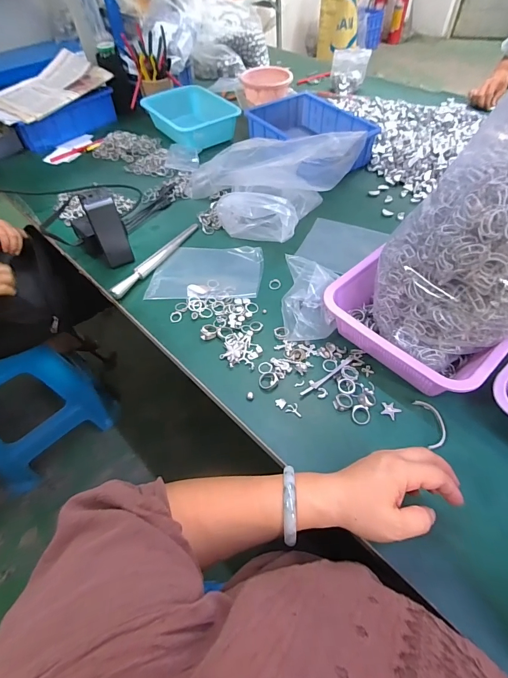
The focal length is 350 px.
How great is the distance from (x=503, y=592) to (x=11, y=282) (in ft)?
3.012

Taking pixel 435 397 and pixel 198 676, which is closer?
pixel 198 676

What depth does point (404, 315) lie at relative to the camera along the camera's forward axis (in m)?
0.459

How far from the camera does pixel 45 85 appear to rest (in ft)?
3.310

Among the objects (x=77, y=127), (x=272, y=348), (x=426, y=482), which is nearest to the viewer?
(x=426, y=482)

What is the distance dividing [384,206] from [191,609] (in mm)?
785

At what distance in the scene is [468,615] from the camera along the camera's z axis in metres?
0.340

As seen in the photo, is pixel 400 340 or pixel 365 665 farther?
pixel 400 340

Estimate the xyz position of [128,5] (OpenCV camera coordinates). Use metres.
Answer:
(-0.725, -1.934, 2.023)

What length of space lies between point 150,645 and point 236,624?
4.4cm

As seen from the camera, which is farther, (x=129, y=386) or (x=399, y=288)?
(x=129, y=386)

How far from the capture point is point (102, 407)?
47.75 inches

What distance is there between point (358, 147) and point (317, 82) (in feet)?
2.370

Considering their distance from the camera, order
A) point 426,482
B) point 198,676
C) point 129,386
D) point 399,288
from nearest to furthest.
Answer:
point 198,676 → point 426,482 → point 399,288 → point 129,386

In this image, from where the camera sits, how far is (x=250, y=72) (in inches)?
39.53

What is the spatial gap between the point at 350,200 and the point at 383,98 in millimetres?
535

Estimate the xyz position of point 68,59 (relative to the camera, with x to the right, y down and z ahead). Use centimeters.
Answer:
(-54.1, -81.6, 101.9)

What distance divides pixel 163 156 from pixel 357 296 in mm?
651

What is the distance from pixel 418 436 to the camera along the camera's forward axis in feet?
1.457

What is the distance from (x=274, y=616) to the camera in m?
0.197

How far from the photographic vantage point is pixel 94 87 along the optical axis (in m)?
0.979

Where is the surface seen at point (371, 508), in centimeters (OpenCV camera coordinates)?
(10.1, 14.6, 30.0)

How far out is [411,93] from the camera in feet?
3.543
